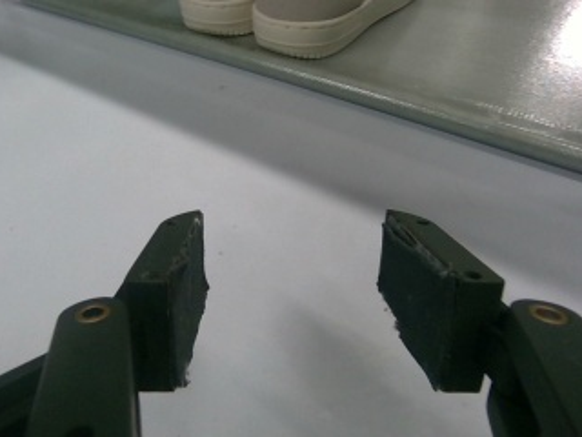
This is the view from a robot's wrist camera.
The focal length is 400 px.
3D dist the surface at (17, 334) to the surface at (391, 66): 219 mm
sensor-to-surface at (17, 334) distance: 134 mm
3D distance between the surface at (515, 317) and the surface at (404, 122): 145 mm
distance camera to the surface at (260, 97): 216 mm
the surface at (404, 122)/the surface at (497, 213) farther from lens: the surface at (404, 122)
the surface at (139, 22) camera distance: 275 mm
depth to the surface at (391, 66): 225 mm
